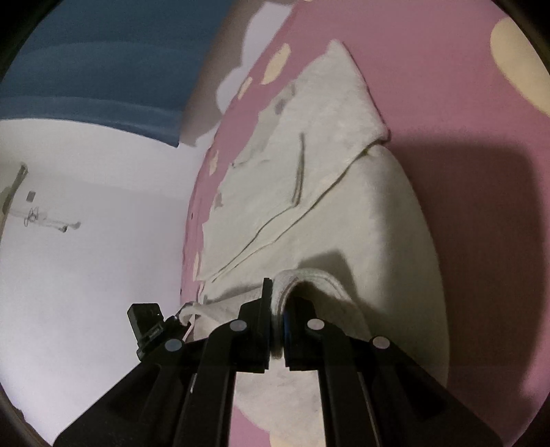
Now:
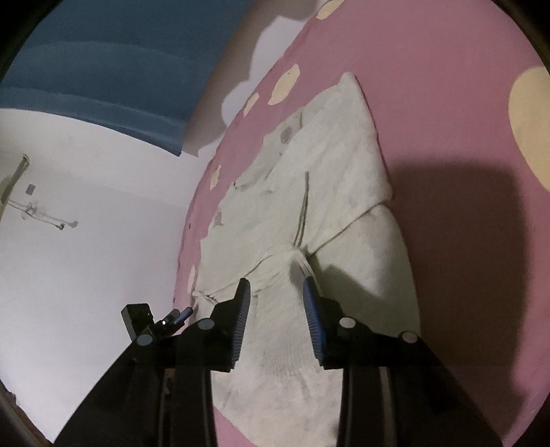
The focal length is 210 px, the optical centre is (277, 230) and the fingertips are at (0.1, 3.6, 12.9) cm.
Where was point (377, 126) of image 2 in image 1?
[367, 79]
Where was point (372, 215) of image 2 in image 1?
[369, 155]
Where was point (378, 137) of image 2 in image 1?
[369, 88]
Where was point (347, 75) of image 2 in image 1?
[334, 42]
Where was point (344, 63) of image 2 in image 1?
[331, 34]
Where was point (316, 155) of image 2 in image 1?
[309, 116]
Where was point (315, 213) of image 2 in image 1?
[312, 167]
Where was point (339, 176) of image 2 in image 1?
[332, 127]
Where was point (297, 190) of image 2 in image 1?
[293, 151]
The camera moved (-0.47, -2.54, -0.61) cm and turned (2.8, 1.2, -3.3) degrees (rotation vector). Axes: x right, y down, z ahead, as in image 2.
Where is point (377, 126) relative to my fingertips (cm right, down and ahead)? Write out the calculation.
In image 1: (367, 79)
Lens distortion: too large to triangulate
Estimated depth ≈ 12.6 cm
Right of the camera ≈ 7.3 cm
Down from the camera ≈ -7.6 cm
From the fingertips = (right, down, depth) − fingertips = (7.3, -7.6, 12.6) − (0.1, 3.6, 12.9) = (7.2, -11.2, -0.3) cm
Between the fingers? no
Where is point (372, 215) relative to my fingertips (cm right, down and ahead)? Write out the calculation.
In image 1: (369, 155)
Lens distortion: too large to triangulate
Estimated depth ≈ 11.5 cm
Right of the camera ≈ 5.6 cm
Down from the camera ≈ -0.9 cm
From the fingertips = (right, down, depth) − fingertips = (5.6, -0.9, 11.5) − (0.1, 3.6, 12.9) = (5.5, -4.5, -1.4) cm
Between the fingers? no
